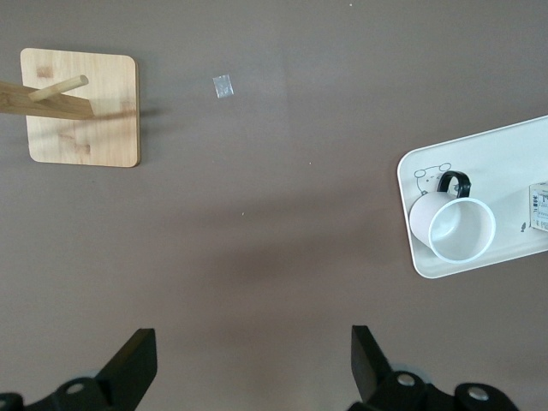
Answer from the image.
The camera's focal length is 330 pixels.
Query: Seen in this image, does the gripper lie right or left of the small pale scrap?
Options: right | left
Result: right
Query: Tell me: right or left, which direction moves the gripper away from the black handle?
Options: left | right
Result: left
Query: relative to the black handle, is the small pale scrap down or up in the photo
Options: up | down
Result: up
